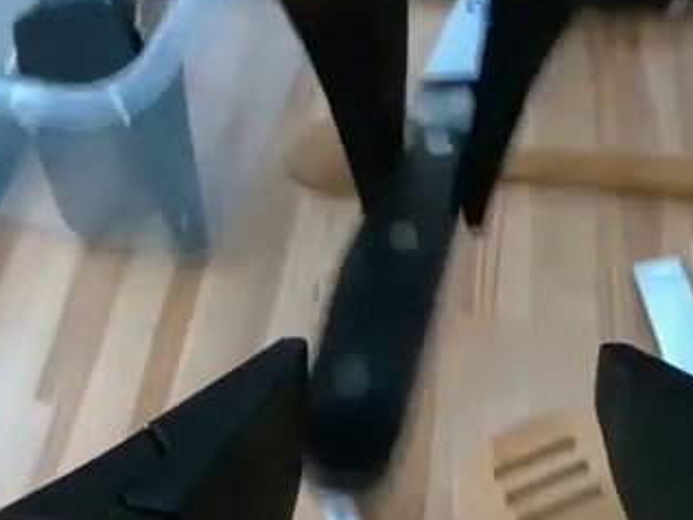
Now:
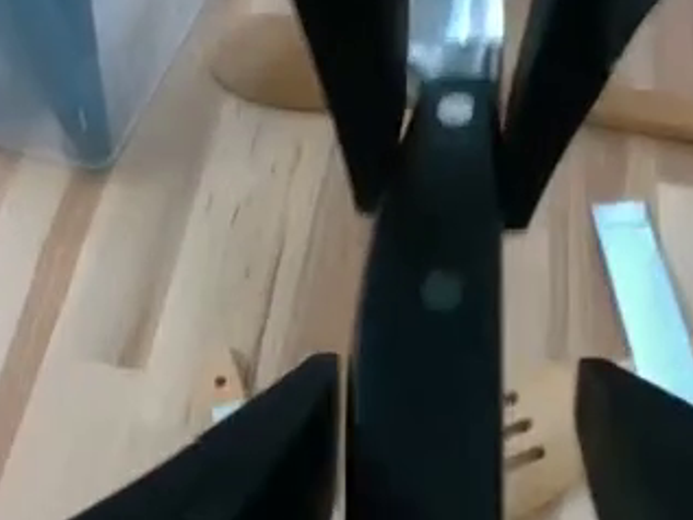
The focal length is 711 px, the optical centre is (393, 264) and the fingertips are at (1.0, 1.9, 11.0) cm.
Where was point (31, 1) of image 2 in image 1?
[148, 132]
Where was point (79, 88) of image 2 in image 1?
[182, 192]
